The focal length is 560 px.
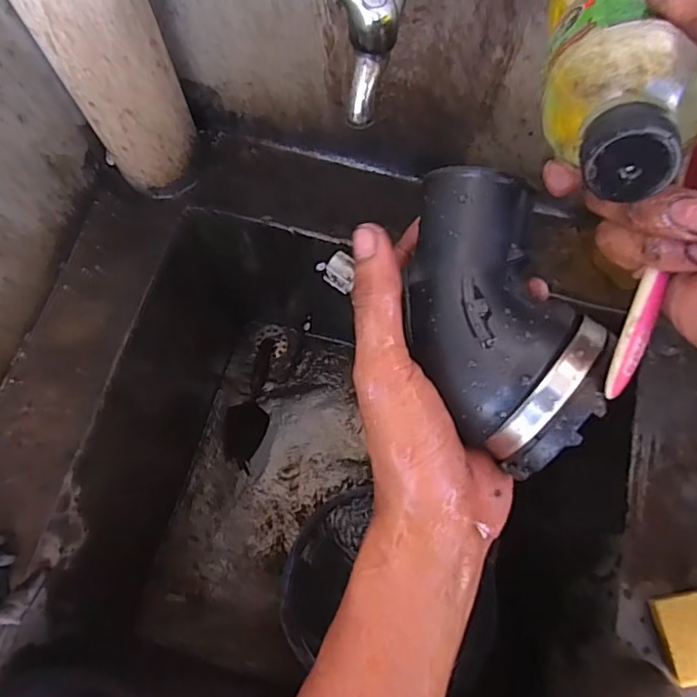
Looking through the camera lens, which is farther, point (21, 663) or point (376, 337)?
point (21, 663)

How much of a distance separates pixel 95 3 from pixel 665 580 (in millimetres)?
781

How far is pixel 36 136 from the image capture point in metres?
0.569

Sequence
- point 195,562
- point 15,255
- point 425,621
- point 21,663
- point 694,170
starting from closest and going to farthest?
point 694,170
point 425,621
point 15,255
point 21,663
point 195,562

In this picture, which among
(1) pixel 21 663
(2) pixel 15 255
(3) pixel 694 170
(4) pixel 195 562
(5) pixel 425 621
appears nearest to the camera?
(3) pixel 694 170

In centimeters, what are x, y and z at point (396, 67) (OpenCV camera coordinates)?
(5.0, -29.0, 55.2)

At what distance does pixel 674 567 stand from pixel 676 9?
61.5 cm

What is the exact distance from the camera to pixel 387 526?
0.252 m

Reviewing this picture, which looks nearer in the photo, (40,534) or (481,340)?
(481,340)

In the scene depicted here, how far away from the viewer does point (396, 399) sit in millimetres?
247

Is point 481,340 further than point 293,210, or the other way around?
point 293,210

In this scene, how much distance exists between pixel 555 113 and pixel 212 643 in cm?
102.7

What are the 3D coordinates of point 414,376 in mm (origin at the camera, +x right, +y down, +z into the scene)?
(30, 12, 251)

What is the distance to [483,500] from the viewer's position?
0.853 feet

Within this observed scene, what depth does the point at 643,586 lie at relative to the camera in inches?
23.89

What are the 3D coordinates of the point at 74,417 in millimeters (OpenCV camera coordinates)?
(-310, 76, 639)

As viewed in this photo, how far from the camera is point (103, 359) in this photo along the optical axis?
0.651m

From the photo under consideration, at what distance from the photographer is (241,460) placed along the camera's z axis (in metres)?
1.084

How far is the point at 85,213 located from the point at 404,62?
0.436 meters

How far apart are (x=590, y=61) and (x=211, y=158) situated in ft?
2.011

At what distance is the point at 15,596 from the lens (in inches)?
22.21

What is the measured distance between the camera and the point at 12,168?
0.542 m

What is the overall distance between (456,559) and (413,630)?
34mm
